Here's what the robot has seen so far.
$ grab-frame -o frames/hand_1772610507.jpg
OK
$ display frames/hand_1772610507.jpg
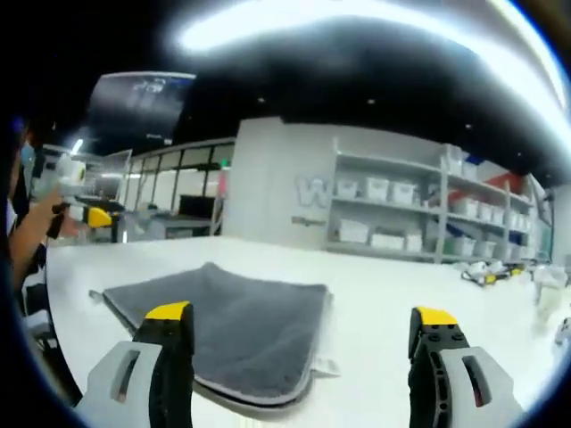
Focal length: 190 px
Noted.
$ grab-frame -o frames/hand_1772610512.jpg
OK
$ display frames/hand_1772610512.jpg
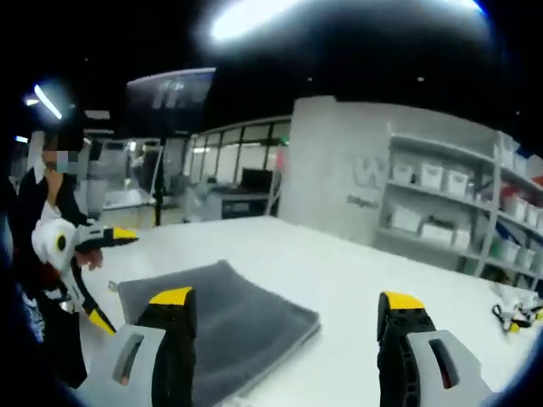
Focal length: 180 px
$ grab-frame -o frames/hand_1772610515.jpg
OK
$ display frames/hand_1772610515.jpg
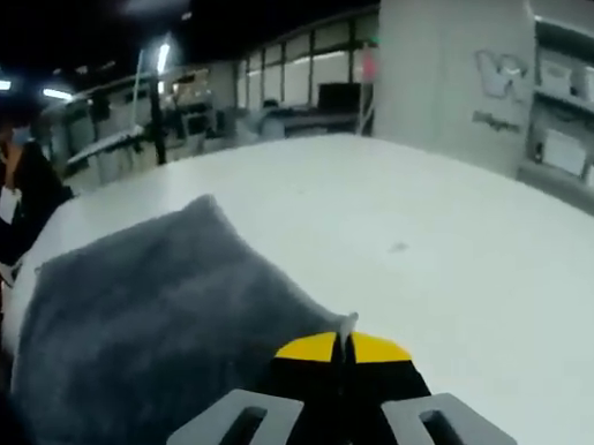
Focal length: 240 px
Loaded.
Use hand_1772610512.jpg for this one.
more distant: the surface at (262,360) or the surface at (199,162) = The surface at (199,162).
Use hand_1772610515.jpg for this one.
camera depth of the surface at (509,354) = 11 cm.
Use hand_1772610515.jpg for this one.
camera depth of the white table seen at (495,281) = 19 cm.
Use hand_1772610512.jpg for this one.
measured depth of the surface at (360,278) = 56 cm.
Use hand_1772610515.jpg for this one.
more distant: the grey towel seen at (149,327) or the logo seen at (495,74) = The logo.
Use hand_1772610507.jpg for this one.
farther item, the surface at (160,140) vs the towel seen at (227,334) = The surface at (160,140).
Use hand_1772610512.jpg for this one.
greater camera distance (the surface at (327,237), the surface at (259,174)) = The surface at (259,174).
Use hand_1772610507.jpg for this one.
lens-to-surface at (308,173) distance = 285 cm.
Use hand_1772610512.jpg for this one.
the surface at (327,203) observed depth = 276 cm.
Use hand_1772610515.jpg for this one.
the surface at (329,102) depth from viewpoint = 350 cm.
